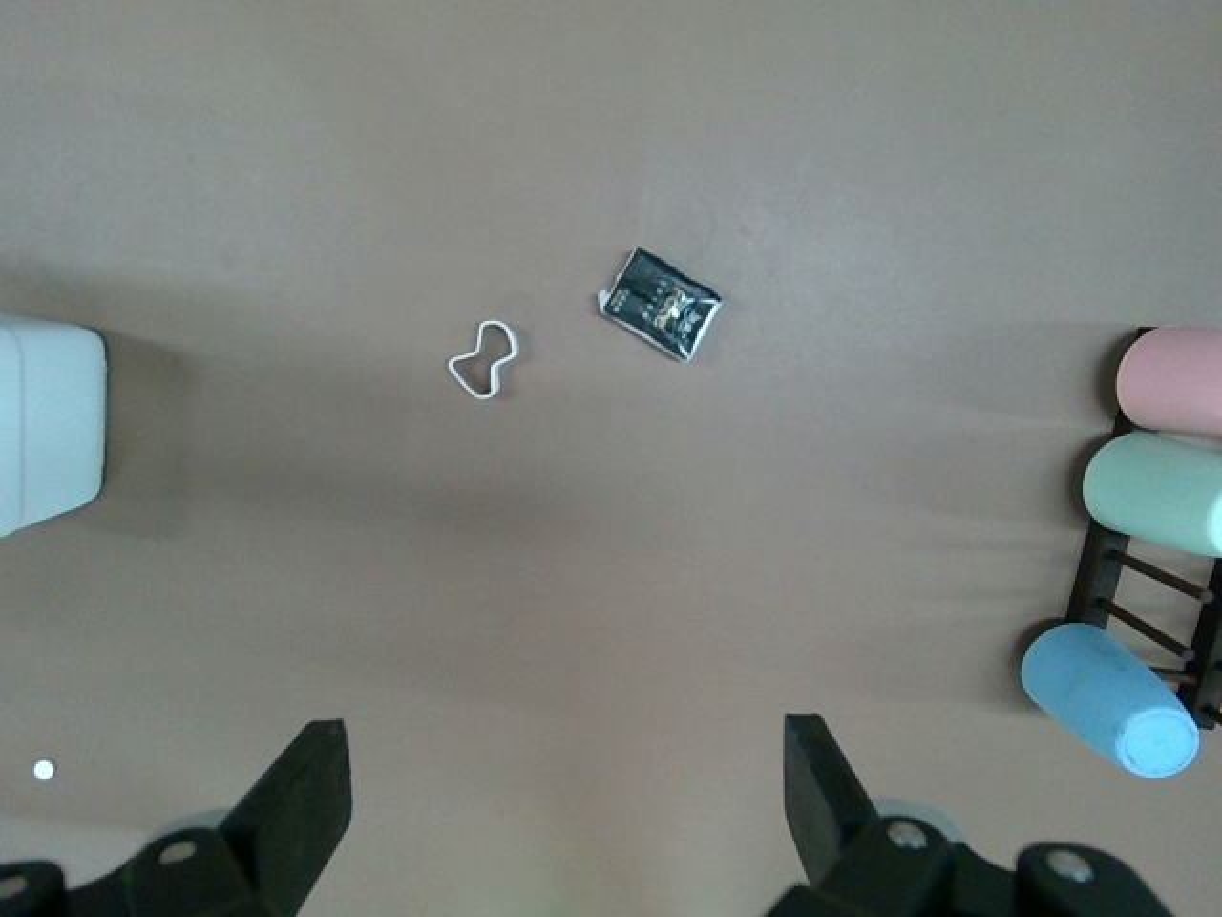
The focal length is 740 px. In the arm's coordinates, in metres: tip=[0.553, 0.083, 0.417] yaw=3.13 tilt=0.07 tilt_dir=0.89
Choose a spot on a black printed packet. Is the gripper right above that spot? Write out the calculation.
Black printed packet: pixel (655, 300)
Where the gripper would land: (619, 447)
Offset right in the picture ~ 0.029 m
Offset up in the picture ~ 0.109 m
Picture right, in the arm's axes = (cos(yaw), sin(yaw)) = (cos(3.13), sin(3.13)) = (-1.000, 0.012)
Picture up, in the arm's axes = (-sin(yaw), cos(yaw)) = (-0.012, -1.000)
Move = offset right * picture right + offset up * picture up = 0.029 * (-1.000, 0.012) + 0.109 * (-0.012, -1.000) = (-0.030, -0.109) m
New position = tip + move = (0.553, 0.083) + (-0.030, -0.109) = (0.523, -0.026) m
Distance to move = sqrt((-0.030)**2 + (-0.109)**2) = 0.113 m
Lined up (within 0.02 m)? 0.113 >= 0.02, so no
